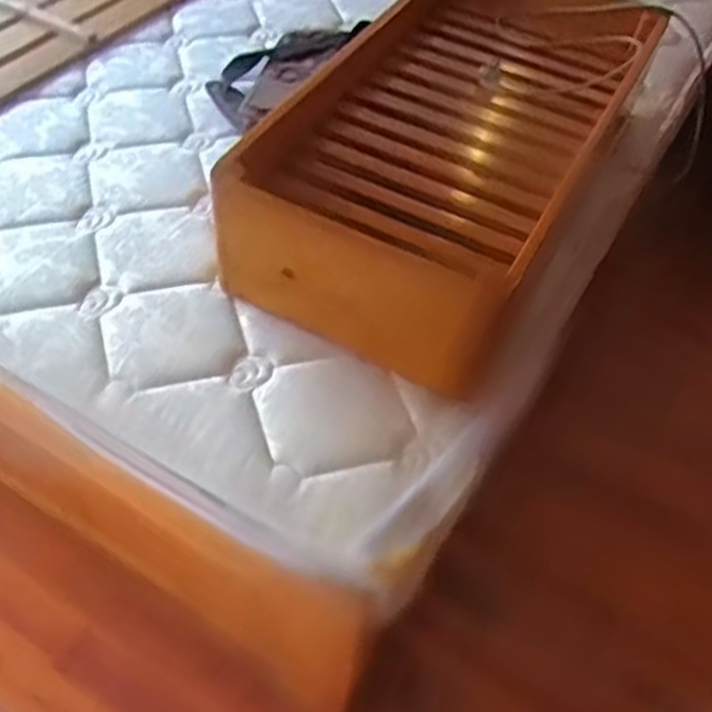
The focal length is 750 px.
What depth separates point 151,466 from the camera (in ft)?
2.962

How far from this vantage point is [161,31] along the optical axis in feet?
5.011

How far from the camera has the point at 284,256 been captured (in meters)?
0.950

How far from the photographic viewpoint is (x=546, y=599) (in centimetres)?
141.7

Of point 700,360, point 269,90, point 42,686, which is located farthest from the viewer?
point 700,360

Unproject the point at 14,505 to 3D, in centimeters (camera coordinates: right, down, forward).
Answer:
(-64.0, 28.1, 138.6)

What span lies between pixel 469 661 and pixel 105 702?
63.8 cm

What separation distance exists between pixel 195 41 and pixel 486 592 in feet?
4.043

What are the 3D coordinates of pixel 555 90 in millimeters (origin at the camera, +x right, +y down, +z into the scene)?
(316, -421, 1200)

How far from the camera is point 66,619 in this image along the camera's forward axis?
1.284m

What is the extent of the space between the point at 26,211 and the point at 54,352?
0.935 ft

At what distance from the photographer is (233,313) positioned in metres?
1.042

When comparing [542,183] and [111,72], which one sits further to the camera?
[111,72]

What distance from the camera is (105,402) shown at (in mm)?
941

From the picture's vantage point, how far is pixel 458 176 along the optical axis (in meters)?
1.060

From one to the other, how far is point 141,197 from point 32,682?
0.811 m

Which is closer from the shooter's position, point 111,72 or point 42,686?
point 42,686

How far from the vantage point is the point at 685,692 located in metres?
1.372

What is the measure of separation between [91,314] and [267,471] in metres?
0.362

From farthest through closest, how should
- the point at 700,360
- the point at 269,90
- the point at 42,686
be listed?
the point at 700,360, the point at 269,90, the point at 42,686

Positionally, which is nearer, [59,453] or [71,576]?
[59,453]

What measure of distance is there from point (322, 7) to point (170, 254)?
873 millimetres

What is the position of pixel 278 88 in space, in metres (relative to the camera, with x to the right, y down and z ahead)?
(-0.141, -0.483, 1.363)
